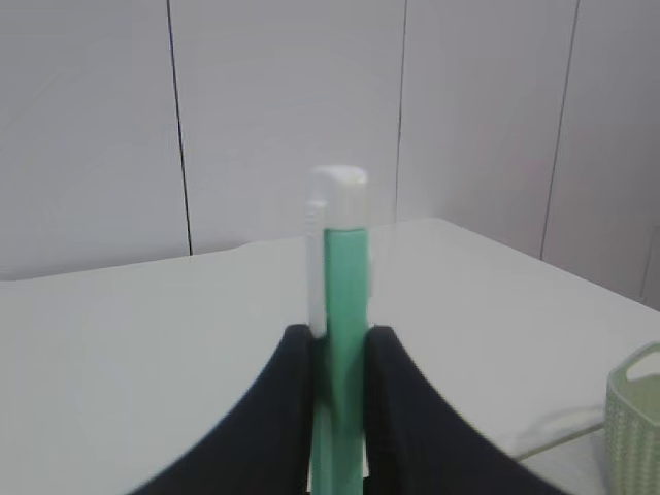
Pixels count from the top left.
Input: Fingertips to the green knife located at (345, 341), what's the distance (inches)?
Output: 0.4 in.
